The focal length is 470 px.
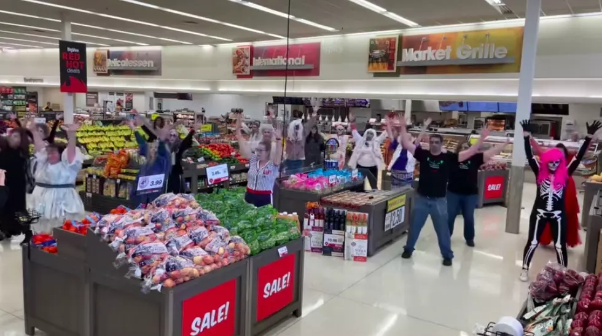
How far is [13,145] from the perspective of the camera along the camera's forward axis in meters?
6.12

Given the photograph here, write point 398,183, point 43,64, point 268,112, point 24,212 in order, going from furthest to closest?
point 43,64, point 268,112, point 398,183, point 24,212

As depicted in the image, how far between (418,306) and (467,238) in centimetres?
277

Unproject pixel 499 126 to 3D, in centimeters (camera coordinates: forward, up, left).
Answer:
(1377, 122, -579)

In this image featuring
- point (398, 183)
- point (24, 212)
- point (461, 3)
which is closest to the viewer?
point (24, 212)

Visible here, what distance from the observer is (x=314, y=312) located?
15.2 ft

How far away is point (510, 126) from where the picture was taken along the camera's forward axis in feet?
45.5

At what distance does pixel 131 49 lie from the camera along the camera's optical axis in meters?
20.9

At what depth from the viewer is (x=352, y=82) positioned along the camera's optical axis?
15.6m

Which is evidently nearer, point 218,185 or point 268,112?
point 218,185

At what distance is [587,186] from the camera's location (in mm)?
8141

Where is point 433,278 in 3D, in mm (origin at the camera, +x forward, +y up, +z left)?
(5738, -1346, -1611)

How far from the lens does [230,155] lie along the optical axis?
34.6ft

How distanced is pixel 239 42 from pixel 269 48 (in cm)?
131

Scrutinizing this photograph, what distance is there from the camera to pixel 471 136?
41.6ft

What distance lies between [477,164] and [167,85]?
16423mm

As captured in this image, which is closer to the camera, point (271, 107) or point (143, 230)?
point (143, 230)

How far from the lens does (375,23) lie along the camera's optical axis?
42.2ft

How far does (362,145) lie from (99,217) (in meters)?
6.03

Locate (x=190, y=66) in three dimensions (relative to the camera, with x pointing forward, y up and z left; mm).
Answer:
(19281, 4170, 4509)

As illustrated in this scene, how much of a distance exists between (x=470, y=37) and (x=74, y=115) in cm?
1359

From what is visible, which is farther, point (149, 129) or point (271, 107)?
point (271, 107)

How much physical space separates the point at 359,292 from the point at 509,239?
3.71m
